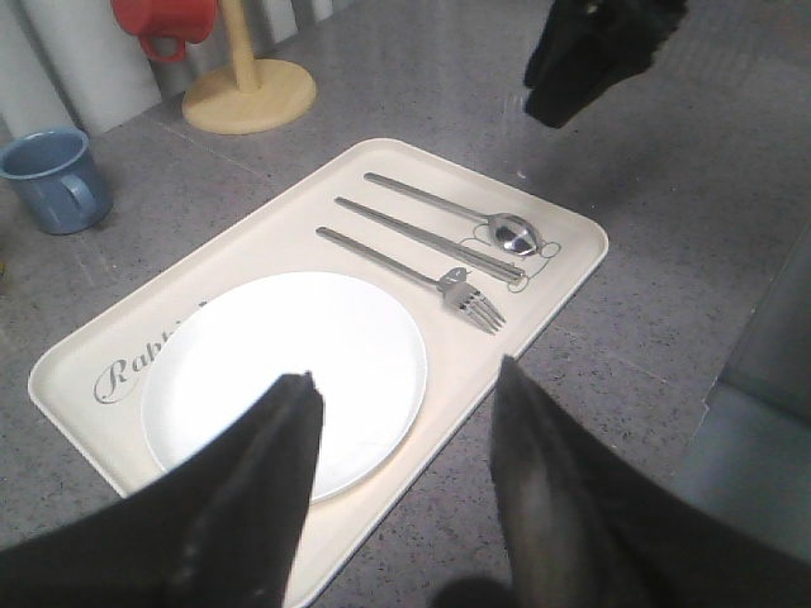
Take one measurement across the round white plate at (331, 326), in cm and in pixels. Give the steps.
True span ≈ 17.9 cm
Opposite edges: (160, 353), (418, 405)
Apparent span = √((418 − 160)² + (405 − 353)²) = 263 px
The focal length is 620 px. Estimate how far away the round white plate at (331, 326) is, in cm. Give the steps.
Depth = focal length × true span / apparent span = 620 × 17.9 / 263 = 42.2 cm
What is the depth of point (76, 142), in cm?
54.5
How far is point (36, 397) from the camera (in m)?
0.412
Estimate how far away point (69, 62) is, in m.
0.629
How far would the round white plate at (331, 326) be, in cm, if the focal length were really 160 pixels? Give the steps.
Depth = focal length × true span / apparent span = 160 × 17.9 / 263 = 10.9 cm
